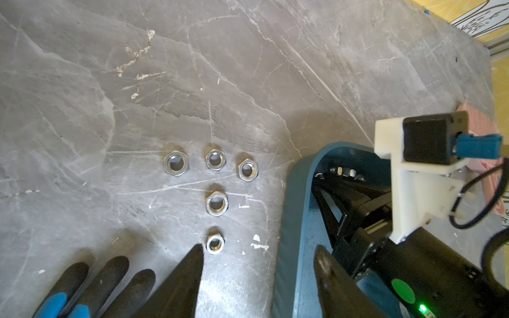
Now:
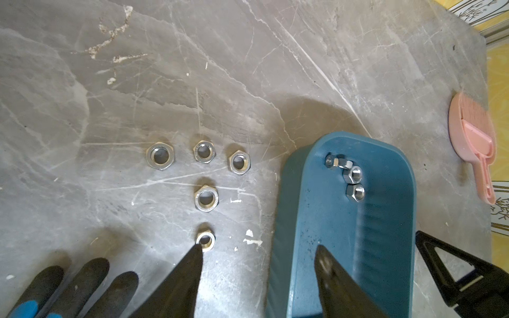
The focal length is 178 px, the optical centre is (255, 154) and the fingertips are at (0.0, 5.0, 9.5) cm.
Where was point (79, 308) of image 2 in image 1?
[103, 300]
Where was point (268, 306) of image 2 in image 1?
[274, 310]
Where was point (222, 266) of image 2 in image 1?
[231, 269]
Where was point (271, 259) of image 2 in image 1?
[278, 263]
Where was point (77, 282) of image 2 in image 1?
[102, 277]
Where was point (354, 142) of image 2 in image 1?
[357, 151]
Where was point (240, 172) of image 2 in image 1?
[248, 179]
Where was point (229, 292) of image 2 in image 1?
[237, 294]
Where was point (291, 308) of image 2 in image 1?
[297, 309]
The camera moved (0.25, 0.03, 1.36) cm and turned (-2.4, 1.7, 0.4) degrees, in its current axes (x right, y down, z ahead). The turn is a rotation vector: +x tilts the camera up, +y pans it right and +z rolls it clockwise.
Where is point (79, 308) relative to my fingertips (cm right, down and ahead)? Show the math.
Same point in image 1: (103, 300)
Lens distortion: small
With the camera's turn undone = (103, 300) rotated by (2.4, -1.7, -0.4) degrees = (100, 292)
Parallax in x = 100 - 79 = 21 px
Pixels from centre = 100 - 255 = -155 px
Depth = (focal length * move right - pixels from centre * move ahead) / parallax = (178 * 0.25 - (-155) * 1.36) / 21 = (44.5 - (-210.8)) / 21 = 255.3 / 21 = 12.2 cm
Right of the camera ≈ -12.1 cm
Down from the camera ≈ 9.9 cm
From the fingertips = (right, down, depth) - fingertips = (-12.1, 9.9, 12.2) - (0.0, 5.0, 9.5) = (-12.1, 4.9, 2.7) cm
Would closing now pinch that exact spot? no
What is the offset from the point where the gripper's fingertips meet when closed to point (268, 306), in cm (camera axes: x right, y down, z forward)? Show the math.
Same point in image 1: (274, 310)
Lens distortion: small
With the camera's turn undone = (274, 310) rotated by (2.4, -1.7, -0.4) degrees = (269, 297)
Parallax in y = 297 - 306 = -9 px, too small to triangulate
Depth by eye ≈ 19.2 cm
Right of the camera ≈ 1.4 cm
Down from the camera ≈ 15.4 cm
From the fingertips = (right, down, depth) - fingertips = (1.4, 15.4, 19.2) - (0.0, 5.0, 9.5) = (1.4, 10.4, 9.7) cm
Would closing now pinch that exact spot? no
